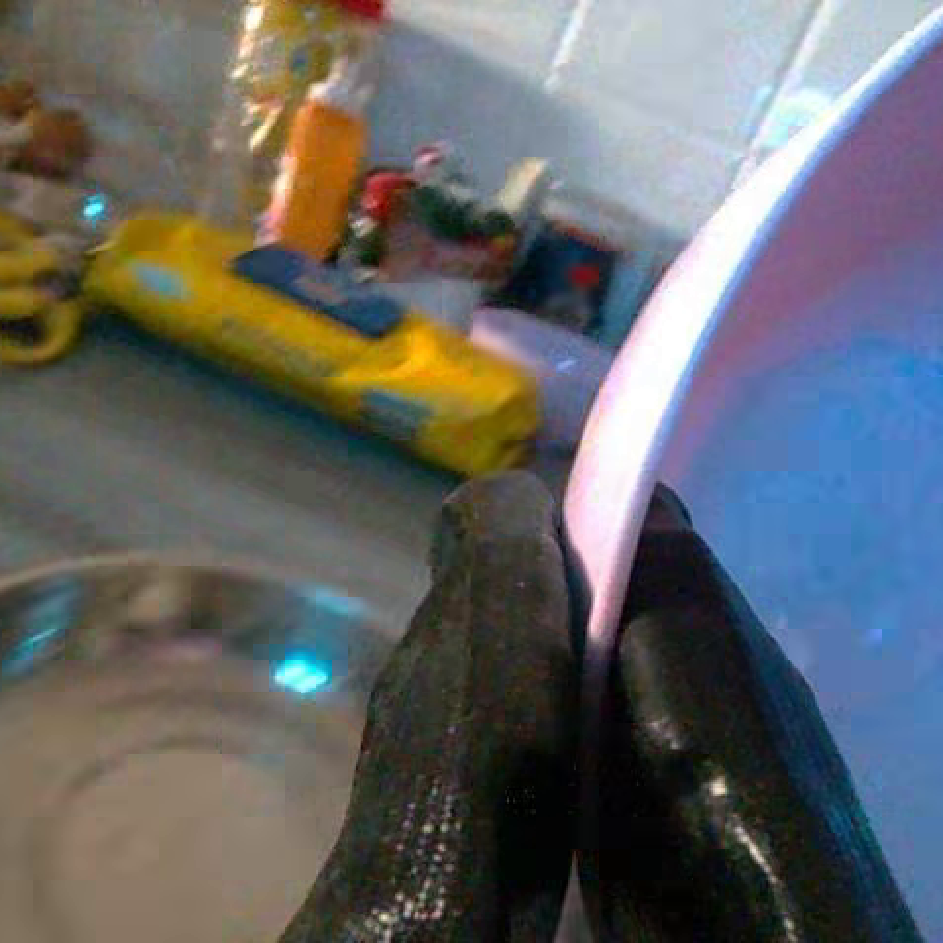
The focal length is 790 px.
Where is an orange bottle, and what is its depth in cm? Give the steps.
Pixel: (327, 148)
Edges: (287, 146), (361, 168)
Apparent span = sqrt((361 - 287)^2 + (168 - 146)^2) = 77 px
Physical span ≈ 5.1 cm
Depth = focal length * physical span / apparent span = 790 * 5.1 / 77 = 52.3 cm
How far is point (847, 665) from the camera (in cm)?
13.1
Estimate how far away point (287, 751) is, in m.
0.200
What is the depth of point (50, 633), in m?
0.193
